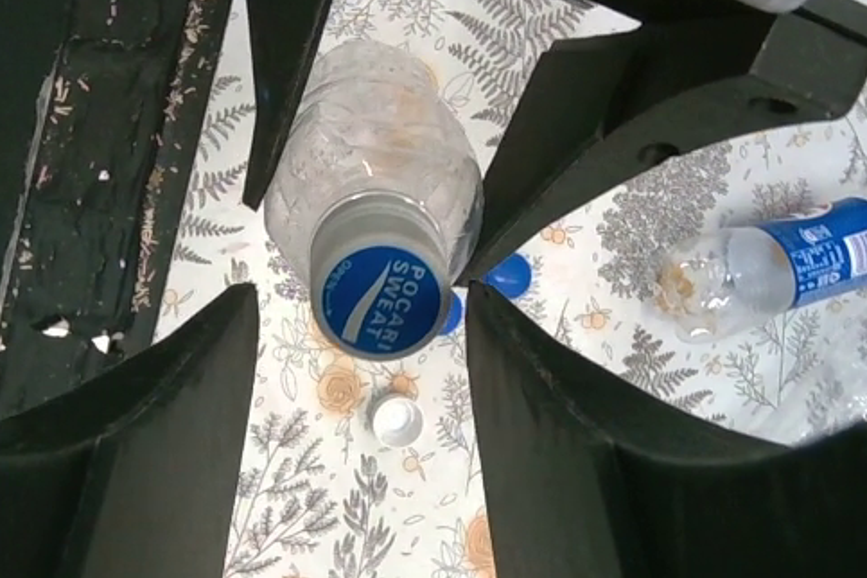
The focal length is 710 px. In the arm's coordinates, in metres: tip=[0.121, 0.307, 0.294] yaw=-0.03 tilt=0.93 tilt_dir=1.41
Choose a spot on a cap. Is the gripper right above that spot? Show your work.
Cap: at (377, 270)
Going straight down, the gripper lands at: (362, 297)
Gap right in the picture ≈ 0.002 m
Gap up in the picture ≈ 0.006 m
Picture right, in the arm's axes = (cos(yaw), sin(yaw)) = (cos(-0.03), sin(-0.03)) = (1.000, -0.030)
Picture up, in the arm's axes = (-sin(yaw), cos(yaw)) = (0.030, 1.000)
Move = gap right × picture right + gap up × picture up = 0.002 × (1.000, -0.030) + 0.006 × (0.030, 1.000) = (0.002, 0.006) m
Goal = tip + move = (0.121, 0.307) + (0.002, 0.006) = (0.123, 0.313) m
Length of the move = √(0.002² + 0.006²) = 0.006 m
Lined up (within 0.02 m)? 0.006 < 0.02, so yes
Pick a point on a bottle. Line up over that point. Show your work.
Bottle: at (374, 203)
Going straight down, the gripper lands at: (362, 297)
Gap right in the picture ≈ 0.004 m
Gap up in the picture ≈ 0.020 m
Picture right, in the arm's axes = (cos(yaw), sin(yaw)) = (cos(-0.03), sin(-0.03)) = (1.000, -0.030)
Picture up, in the arm's axes = (-sin(yaw), cos(yaw)) = (0.030, 1.000)
Move = gap right × picture right + gap up × picture up = 0.004 × (1.000, -0.030) + 0.020 × (0.030, 1.000) = (0.005, 0.020) m
Goal = tip + move = (0.121, 0.307) + (0.005, 0.020) = (0.126, 0.327) m
Length of the move = √(0.005² + 0.020²) = 0.021 m
Already lined up (within 0.02 m)? 0.021 ≥ 0.02, so no
